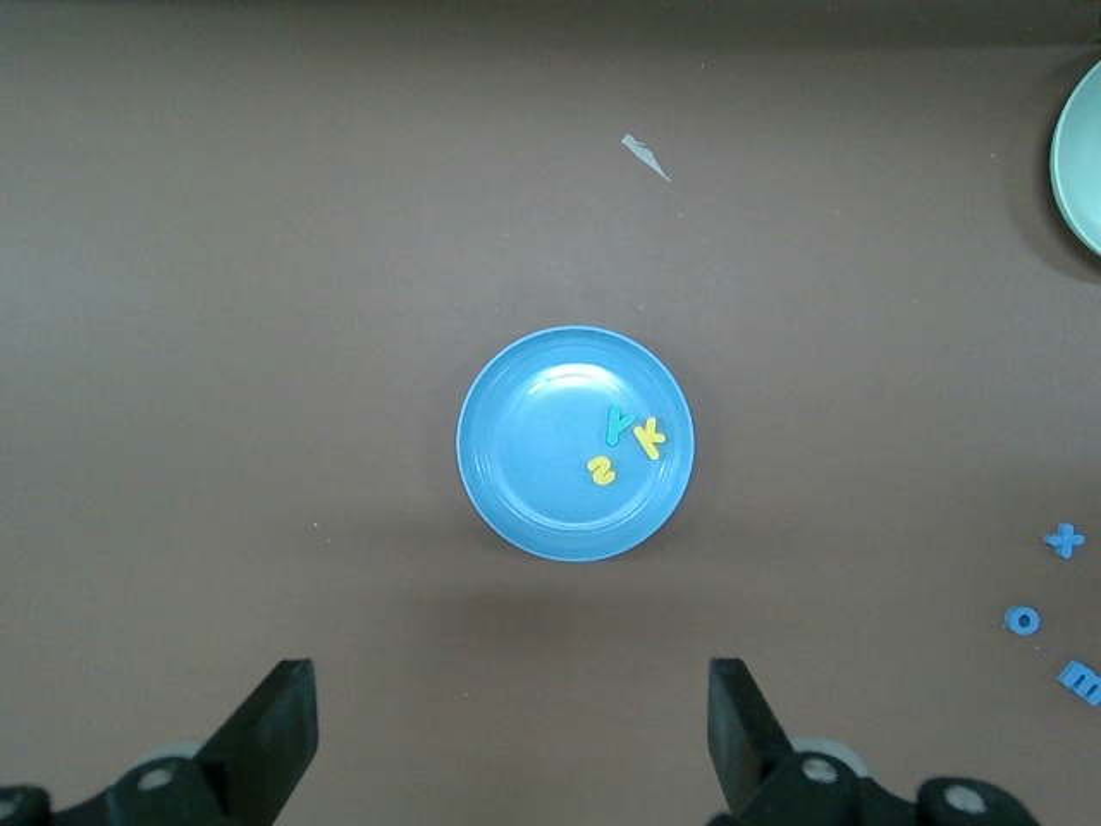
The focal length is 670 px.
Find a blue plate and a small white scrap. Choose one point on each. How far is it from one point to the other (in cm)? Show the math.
Blue plate: pixel (575, 443), depth: about 57.4 cm
Small white scrap: pixel (628, 141), depth: about 56.9 cm
Gap in the image plane: about 26.2 cm
Depth gap = 57.4 - 56.9 = 0.5 cm
Straight-line distance = sqrt(gap in the image plane^2 + depth gap^2) = sqrt(26.2^2 + 0.5^2) = 26.2 cm
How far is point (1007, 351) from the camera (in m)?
0.57
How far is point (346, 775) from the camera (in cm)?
59.9
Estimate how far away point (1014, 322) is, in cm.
57.0
